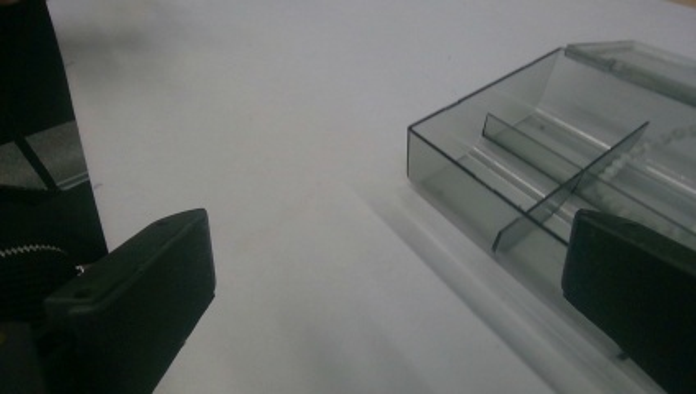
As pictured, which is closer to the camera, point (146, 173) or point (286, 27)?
point (146, 173)

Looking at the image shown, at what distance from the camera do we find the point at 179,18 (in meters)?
0.393

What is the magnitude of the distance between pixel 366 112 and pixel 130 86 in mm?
209

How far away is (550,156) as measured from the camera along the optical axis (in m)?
0.211

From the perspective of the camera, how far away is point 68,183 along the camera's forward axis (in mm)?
1216

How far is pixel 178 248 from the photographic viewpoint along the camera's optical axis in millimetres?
72

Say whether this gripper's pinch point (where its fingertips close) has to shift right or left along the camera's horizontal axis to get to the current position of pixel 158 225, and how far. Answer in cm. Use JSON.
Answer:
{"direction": "left", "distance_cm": 5.1}

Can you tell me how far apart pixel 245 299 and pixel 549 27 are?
34.1cm

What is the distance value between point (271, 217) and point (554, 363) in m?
0.148

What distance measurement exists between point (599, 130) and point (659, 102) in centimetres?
3.5

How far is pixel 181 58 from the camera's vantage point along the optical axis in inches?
13.05

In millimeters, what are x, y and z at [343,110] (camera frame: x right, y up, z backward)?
(-3, 62, -260)

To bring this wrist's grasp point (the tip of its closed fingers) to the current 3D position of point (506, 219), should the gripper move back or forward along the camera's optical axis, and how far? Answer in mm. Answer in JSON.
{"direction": "forward", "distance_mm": 35}

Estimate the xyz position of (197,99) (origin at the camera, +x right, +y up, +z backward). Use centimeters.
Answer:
(-11.9, 7.8, -28.4)

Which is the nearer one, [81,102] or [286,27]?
[81,102]

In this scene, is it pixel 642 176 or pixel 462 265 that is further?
pixel 642 176

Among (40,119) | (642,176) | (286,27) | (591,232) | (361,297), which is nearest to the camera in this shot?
(591,232)

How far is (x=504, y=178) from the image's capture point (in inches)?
7.97

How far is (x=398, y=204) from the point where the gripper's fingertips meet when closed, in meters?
0.089

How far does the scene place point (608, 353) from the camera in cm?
14.1

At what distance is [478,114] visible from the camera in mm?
198

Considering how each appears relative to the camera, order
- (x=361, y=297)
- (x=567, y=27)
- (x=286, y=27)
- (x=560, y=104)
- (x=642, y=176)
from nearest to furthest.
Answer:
(x=361, y=297)
(x=642, y=176)
(x=560, y=104)
(x=567, y=27)
(x=286, y=27)

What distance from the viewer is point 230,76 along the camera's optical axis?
30.3cm

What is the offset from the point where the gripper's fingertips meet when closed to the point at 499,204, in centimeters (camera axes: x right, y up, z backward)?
(5.3, 0.3, -3.1)

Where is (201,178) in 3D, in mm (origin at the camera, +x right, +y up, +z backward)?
(-92, 12, -224)

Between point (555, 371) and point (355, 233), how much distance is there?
0.104 m

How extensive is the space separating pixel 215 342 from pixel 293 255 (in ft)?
0.173
